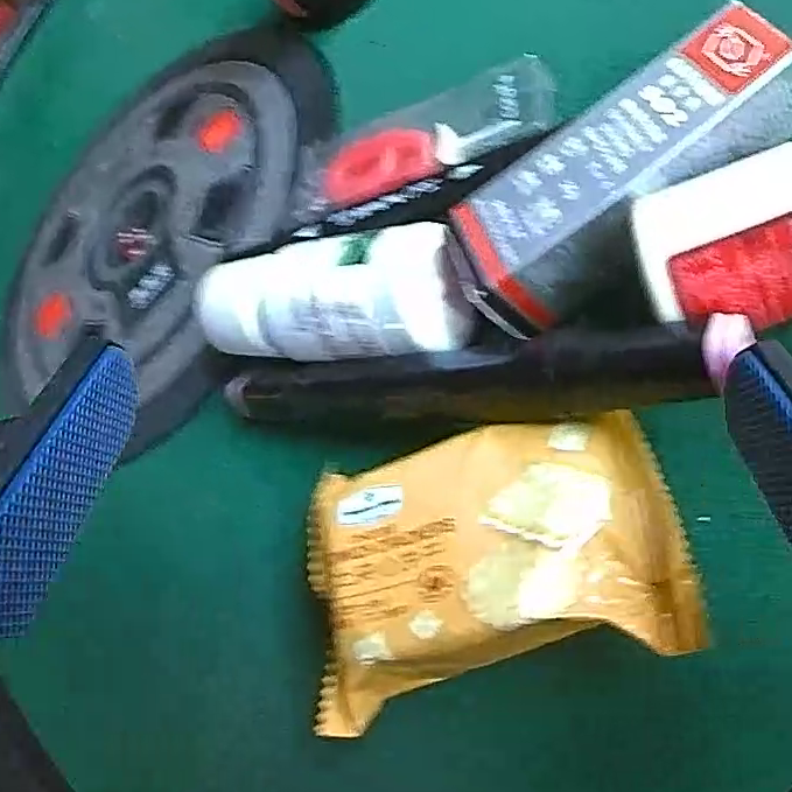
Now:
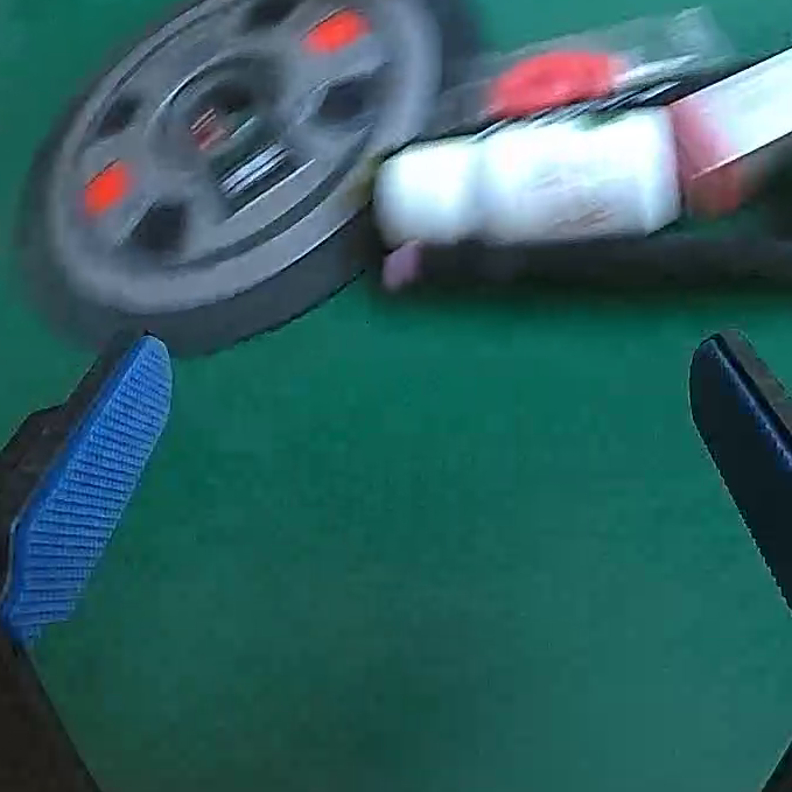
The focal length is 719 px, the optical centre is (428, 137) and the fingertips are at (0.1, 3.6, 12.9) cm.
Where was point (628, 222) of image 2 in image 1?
[412, 350]
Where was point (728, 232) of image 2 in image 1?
[543, 339]
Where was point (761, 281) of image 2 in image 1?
[580, 392]
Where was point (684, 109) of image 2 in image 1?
[466, 209]
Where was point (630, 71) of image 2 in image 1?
[455, 145]
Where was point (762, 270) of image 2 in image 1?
[578, 380]
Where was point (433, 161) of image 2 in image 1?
[231, 289]
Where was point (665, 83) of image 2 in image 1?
[485, 157]
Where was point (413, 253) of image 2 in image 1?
[243, 381]
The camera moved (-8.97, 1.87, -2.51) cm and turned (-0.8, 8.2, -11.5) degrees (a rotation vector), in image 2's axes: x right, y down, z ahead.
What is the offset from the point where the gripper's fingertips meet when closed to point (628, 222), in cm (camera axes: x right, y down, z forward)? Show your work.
Match in image 1: (412, 350)
Lens distortion: small
Corrected for the turn = (412, 350) rotated by (0.8, -8.2, 11.5) degrees = (267, 325)
Shift in x = 267 − 628 = -361 px
Pixels from centre = 267 − 428 = -161 px
Depth = (focal length × move right − pixels from centre × move ahead) / shift = (719 × (-8.97) − (-161) × (-2.51)) / (-361) = (-6449.43 − 404.11) / (-361) = -6853.54 / (-361) = 19.0 cm
Right of the camera ≈ 5.5 cm
Down from the camera ≈ 2.3 cm
Offset = (right, down, depth) − fingertips = (5.5, 2.3, 19.0) − (0.1, 3.6, 12.9) = (5.4, -1.3, 6.1) cm
Would the fingertips close on that exact spot? no
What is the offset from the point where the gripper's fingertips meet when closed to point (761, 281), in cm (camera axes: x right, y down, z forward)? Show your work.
Match in image 1: (580, 392)
Lens distortion: too large to triangulate
Estimated depth ≈ 17.4 cm
Right of the camera ≈ 8.9 cm
Down from the camera ≈ 3.9 cm
Offset = (right, down, depth) − fingertips = (8.9, 3.9, 17.4) − (0.1, 3.6, 12.9) = (8.8, 0.3, 4.5) cm
Would the fingertips close on that exact spot? no
